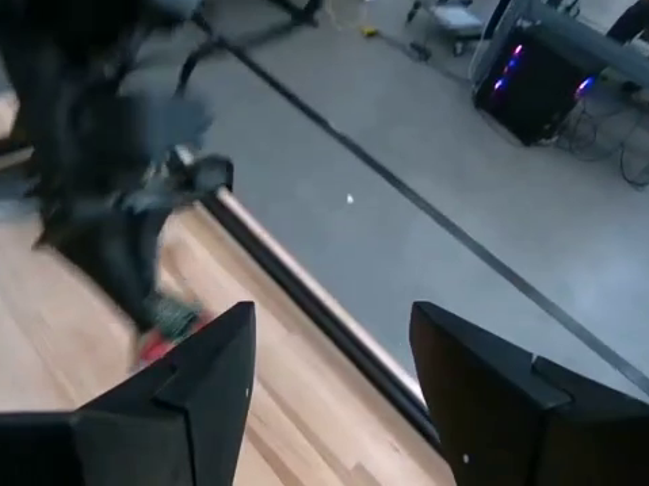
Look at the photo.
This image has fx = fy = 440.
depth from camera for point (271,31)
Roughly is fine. around 2.8 meters
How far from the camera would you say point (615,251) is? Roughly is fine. around 2.2 meters
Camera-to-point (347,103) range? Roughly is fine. around 2.5 meters
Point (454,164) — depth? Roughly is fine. around 2.3 meters
